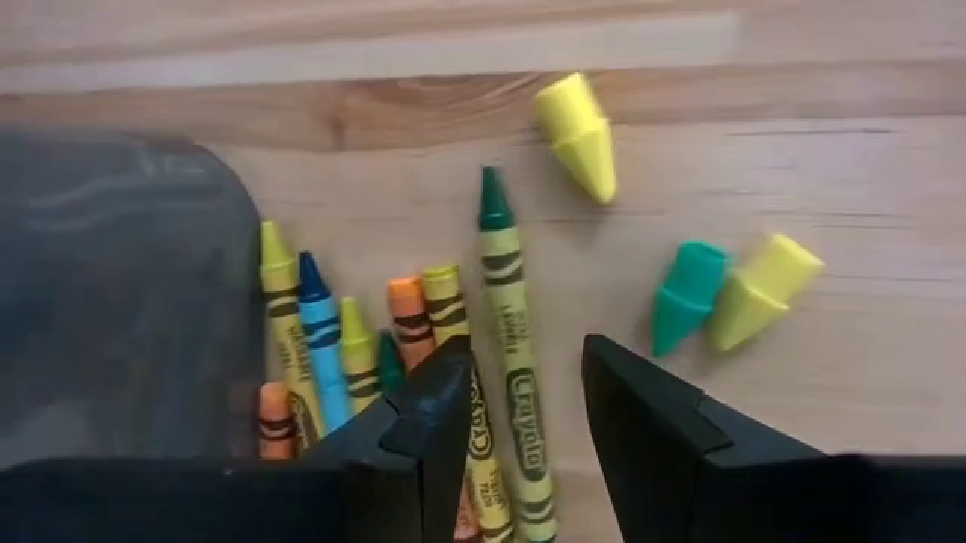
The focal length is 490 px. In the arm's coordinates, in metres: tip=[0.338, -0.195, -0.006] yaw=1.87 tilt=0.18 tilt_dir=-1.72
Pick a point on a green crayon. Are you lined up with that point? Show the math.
Green crayon: pixel (510, 315)
Going straight down, the gripper lands at: (531, 360)
Gap right in the image ~ -0.005 m
Gap up in the image ~ 0.011 m
Image right, in the arm's axes = (cos(yaw), sin(yaw)) = (cos(1.87), sin(1.87)) = (-0.295, 0.956)
Image up, in the arm's axes = (-sin(yaw), cos(yaw)) = (-0.956, -0.295)
Move = gap right * image right + gap up * image up = -0.005 * (-0.295, 0.956) + 0.011 * (-0.956, -0.295) = (-0.009, -0.008) m
New position = tip + move = (0.338, -0.195) + (-0.009, -0.008) = (0.329, -0.203) m
Length of the move = sqrt((-0.009)**2 + (-0.008)**2) = 0.012 m
Lined up (within 0.02 m)? 0.012 < 0.02, so yes
